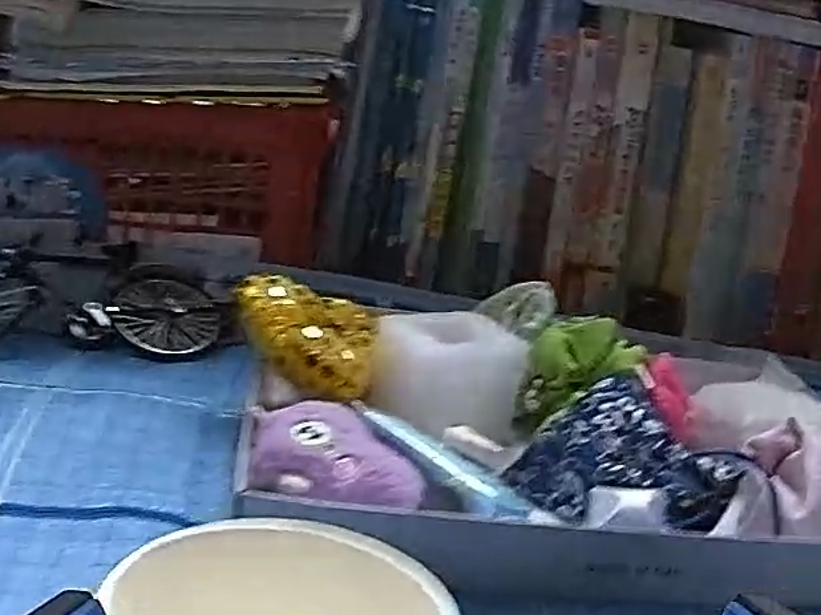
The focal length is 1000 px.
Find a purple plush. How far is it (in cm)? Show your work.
Pixel: (328, 454)
Edge pixels: (250, 443), (411, 462)
Apparent size = sqrt((411 - 250)^2 + (462 - 443)^2) = 162 px
Actual size ≈ 6.5 cm
Distance from the camera = focal length * actual size / apparent size = 1000 * 6.5 / 162 = 40.1 cm
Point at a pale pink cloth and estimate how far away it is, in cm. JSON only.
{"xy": [807, 474], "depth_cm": 40.4}
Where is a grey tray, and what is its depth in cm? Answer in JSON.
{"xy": [561, 569], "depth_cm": 36.5}
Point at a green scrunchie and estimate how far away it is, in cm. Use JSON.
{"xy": [581, 355], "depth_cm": 50.1}
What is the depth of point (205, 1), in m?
0.555
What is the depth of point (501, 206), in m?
0.676
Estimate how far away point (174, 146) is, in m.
0.595
